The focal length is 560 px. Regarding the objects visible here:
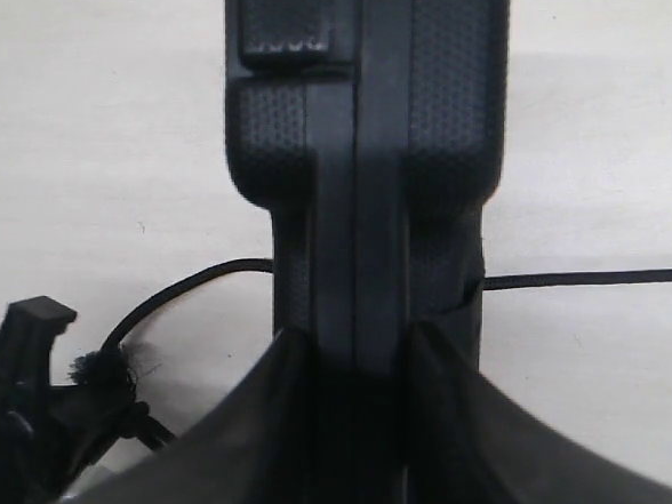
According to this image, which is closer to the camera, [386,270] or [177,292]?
[386,270]

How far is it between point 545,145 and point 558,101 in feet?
0.080

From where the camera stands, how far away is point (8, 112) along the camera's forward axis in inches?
13.54

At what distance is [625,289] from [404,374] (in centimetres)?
23.8

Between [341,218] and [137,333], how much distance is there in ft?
0.872

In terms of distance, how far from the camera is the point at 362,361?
111mm

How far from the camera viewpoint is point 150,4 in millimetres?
328

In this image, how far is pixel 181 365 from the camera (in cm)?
33.8

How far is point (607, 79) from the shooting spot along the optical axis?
299mm

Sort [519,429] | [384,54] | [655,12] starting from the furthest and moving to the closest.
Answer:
[655,12] → [384,54] → [519,429]

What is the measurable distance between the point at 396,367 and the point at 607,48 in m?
0.263

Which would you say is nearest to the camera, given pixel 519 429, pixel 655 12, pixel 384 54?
pixel 519 429

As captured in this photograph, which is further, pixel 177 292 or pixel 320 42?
pixel 177 292

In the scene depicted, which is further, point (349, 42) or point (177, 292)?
point (177, 292)

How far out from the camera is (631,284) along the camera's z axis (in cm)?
30.3

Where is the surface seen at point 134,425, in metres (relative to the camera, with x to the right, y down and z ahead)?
(-0.115, 0.099, 0.326)

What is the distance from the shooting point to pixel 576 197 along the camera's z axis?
0.998 feet

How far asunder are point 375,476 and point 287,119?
0.237ft

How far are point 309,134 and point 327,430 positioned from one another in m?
0.059

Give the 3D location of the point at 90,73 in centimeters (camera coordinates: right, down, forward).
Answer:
(-14.6, -10.7, 33.6)

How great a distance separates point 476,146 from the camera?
0.108m

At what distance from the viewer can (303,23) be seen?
109 mm

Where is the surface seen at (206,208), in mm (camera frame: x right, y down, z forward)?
(-76, -26, 331)
